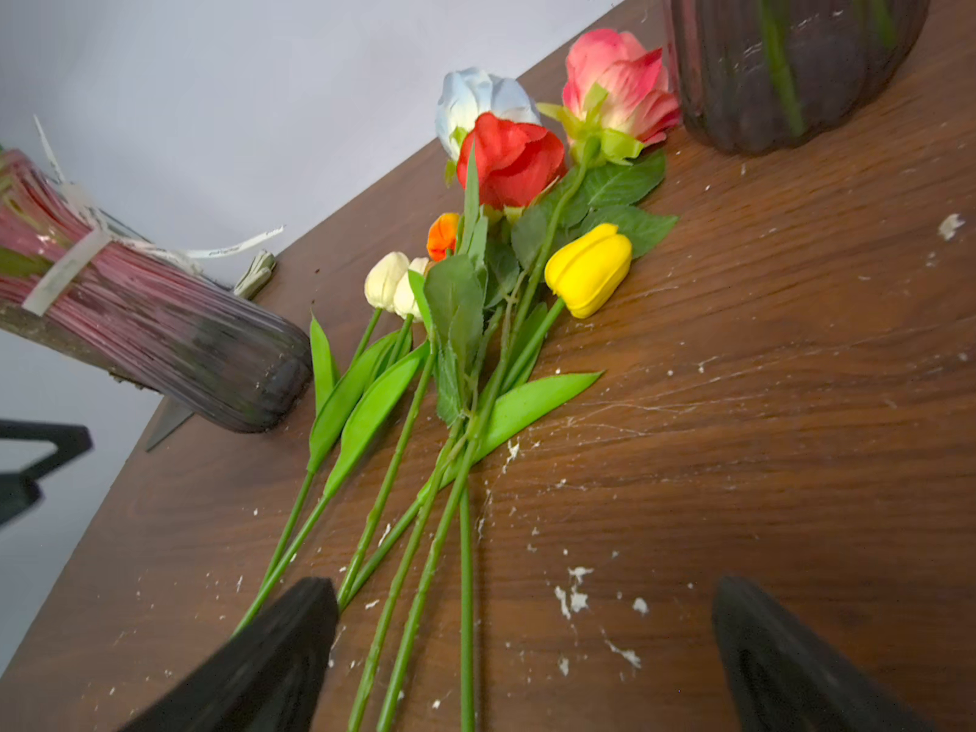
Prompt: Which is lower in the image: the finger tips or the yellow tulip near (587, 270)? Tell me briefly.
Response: The finger tips are lower in the image.

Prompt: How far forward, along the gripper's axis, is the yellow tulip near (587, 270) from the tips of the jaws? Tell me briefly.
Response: It's 139 millimetres.

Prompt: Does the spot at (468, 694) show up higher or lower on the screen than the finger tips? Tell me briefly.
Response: The spot at (468, 694) is lower in the frame.

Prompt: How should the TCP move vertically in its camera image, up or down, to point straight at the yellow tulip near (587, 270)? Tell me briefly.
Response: Up from the camera's view.

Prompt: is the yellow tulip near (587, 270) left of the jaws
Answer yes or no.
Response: No

